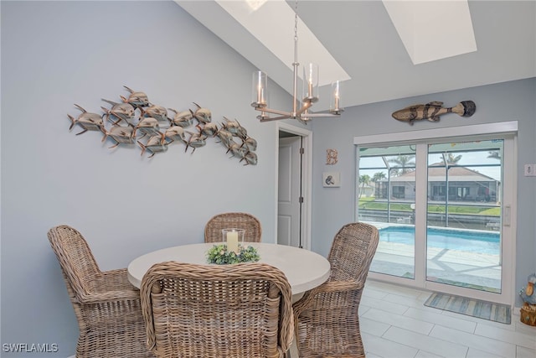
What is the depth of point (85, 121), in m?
2.012
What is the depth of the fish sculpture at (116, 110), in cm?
216.8
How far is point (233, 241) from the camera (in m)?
1.660
